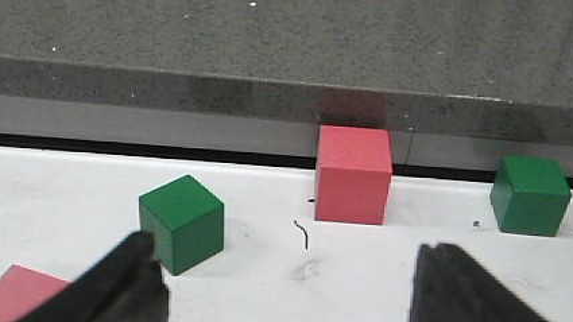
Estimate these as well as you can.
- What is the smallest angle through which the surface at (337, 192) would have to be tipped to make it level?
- 88°
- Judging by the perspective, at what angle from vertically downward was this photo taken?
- 53°
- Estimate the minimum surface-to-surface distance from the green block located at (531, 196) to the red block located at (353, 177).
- 9.7 cm
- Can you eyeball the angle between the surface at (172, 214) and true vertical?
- 88°
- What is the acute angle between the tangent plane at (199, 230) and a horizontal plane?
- 89°
